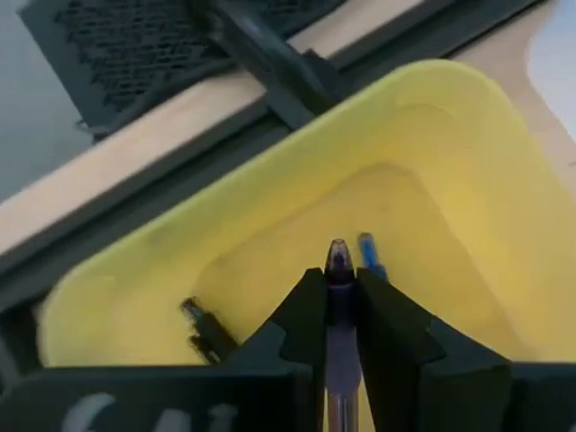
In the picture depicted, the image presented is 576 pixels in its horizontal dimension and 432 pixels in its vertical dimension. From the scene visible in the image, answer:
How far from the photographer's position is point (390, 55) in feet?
0.49

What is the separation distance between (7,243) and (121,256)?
9.1cm

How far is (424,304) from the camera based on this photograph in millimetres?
148

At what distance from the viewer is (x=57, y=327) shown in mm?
106

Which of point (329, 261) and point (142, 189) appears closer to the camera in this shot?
point (329, 261)

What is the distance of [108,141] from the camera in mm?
166

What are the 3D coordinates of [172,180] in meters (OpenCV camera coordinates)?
(-0.045, -0.014, 0.154)

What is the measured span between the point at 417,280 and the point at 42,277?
0.473 ft

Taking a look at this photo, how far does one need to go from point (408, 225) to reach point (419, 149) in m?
0.03

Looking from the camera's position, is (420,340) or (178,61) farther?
(178,61)

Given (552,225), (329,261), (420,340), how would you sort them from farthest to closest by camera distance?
(552,225), (329,261), (420,340)

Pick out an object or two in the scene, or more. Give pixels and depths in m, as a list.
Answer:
- purple pen (337, 267): 0.100 m

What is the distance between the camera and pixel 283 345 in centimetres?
6.4

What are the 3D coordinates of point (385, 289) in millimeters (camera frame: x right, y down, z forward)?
(23, 17, 89)

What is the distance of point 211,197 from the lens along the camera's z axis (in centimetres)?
10.6

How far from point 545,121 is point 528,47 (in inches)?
1.20

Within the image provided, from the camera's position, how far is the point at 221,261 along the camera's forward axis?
157mm

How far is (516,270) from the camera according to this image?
14.5 cm
